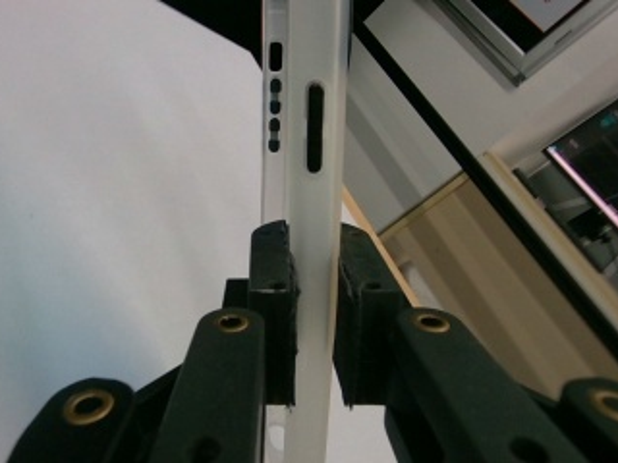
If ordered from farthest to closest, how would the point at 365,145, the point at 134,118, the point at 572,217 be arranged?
the point at 572,217 → the point at 365,145 → the point at 134,118

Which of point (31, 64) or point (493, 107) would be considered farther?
point (493, 107)

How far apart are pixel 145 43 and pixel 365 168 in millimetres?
1305

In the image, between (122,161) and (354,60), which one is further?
(354,60)

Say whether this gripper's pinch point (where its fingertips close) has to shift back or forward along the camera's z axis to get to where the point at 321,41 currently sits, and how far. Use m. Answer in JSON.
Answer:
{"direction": "back", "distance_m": 0.043}

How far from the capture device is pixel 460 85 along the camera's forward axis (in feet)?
4.732

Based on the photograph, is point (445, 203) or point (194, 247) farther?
point (445, 203)

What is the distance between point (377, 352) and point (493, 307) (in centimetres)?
144.7

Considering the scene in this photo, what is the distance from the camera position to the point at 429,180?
149.9cm

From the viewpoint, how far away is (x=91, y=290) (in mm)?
187

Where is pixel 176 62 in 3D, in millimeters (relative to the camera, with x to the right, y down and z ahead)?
(-131, -167, 403)

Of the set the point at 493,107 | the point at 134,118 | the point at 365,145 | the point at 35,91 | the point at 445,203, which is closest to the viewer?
the point at 35,91

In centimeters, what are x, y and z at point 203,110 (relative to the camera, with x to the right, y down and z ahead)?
(-9.8, -11.2, 38.2)

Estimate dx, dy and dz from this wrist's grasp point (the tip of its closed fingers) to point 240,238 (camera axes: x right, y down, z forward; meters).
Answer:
(-0.049, -0.003, 0.190)

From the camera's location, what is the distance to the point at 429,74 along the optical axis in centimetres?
149.9

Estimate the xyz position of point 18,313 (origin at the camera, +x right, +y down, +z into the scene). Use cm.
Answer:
(-11.6, 3.3, 15.6)

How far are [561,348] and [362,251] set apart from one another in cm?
142.8

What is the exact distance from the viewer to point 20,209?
18.4cm

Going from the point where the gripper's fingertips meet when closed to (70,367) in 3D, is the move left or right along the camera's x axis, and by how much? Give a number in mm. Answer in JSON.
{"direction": "left", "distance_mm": 95}

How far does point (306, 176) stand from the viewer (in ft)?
0.252

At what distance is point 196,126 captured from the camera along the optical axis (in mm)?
354

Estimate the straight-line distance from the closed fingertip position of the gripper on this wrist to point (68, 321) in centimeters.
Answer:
12.1

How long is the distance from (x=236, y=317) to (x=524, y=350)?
147.2 cm

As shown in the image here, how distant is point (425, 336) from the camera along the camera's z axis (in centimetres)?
7.0

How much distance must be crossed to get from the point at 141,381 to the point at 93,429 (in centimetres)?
14.4

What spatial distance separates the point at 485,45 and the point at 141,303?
4.931ft

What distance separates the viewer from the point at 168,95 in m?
0.353
